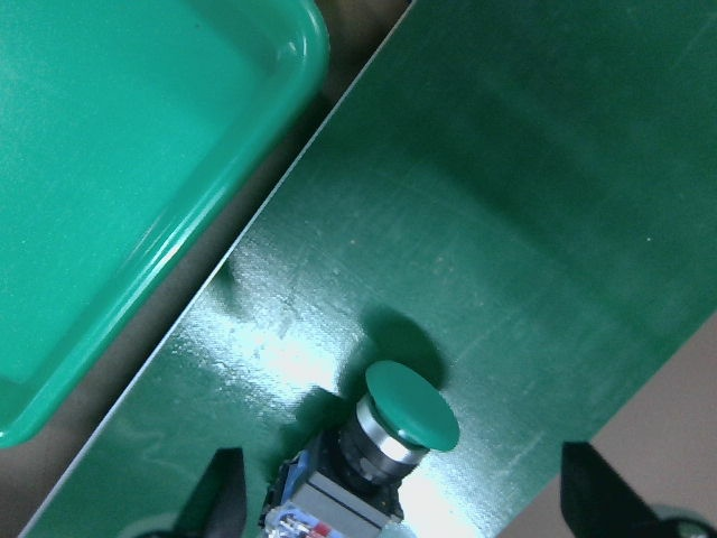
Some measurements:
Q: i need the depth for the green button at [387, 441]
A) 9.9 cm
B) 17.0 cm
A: B
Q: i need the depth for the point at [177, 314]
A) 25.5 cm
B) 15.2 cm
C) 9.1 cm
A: A
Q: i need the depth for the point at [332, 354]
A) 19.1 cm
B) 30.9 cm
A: A
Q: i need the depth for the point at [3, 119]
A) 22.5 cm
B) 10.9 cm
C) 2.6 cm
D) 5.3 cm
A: A
